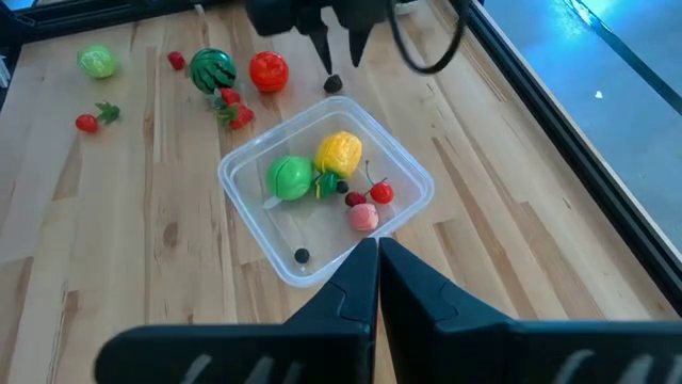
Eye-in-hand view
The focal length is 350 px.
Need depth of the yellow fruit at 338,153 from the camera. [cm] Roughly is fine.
39
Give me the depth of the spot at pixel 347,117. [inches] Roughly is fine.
18
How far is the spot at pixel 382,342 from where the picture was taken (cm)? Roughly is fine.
33
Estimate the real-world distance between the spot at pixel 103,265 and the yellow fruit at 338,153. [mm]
285
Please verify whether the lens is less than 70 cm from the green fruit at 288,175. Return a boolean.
true
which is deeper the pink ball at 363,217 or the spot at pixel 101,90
spot at pixel 101,90
